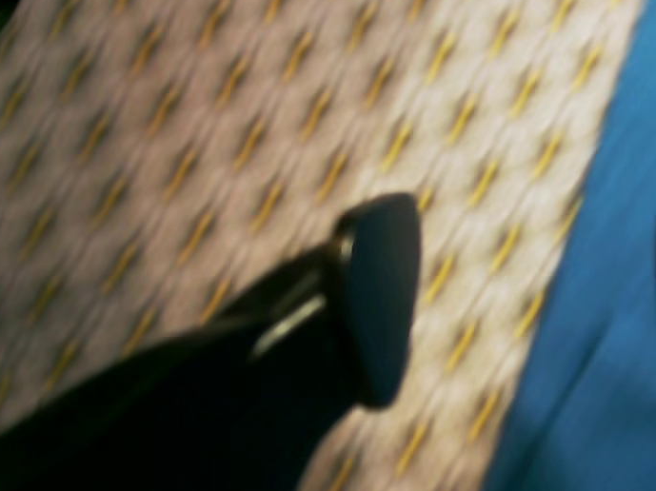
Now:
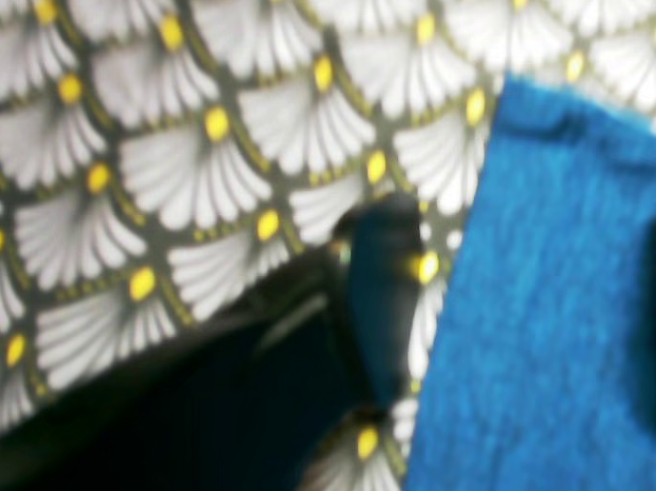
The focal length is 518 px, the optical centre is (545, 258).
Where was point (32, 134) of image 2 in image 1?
out of view
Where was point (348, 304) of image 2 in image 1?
on the gripper
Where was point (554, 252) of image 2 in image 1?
out of view
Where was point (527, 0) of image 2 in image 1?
out of view
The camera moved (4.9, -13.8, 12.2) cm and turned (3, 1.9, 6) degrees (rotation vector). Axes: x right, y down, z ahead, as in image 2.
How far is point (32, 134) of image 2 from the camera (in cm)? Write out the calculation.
In image 1: out of view, so can't triangulate
Depth ~ 12.4 cm
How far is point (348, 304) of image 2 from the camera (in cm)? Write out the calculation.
In image 1: it moves with the camera, so can't triangulate
Depth ~ 8.1 cm
